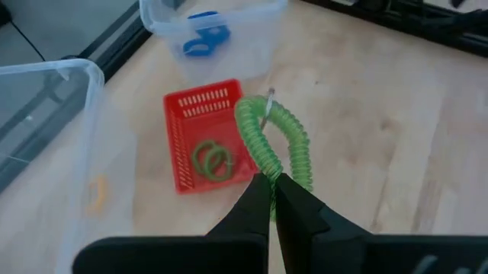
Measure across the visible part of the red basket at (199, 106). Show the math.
Real span ≈ 14.8 cm
Edge pixels: (198, 87), (218, 187)
Span in pixels = √((218 - 198)² + (187 - 87)²) = 102 px
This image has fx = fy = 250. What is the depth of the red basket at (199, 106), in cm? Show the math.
Depth = focal length × real span / span in pixels = 250 × 14.8 / 102 = 36.3 cm
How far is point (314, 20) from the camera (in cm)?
49.2
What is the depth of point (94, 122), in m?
0.24
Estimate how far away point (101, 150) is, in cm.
37.9
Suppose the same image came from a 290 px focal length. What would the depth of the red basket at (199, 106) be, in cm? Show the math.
Depth = focal length × real span / span in pixels = 290 × 14.8 / 102 = 42.1 cm
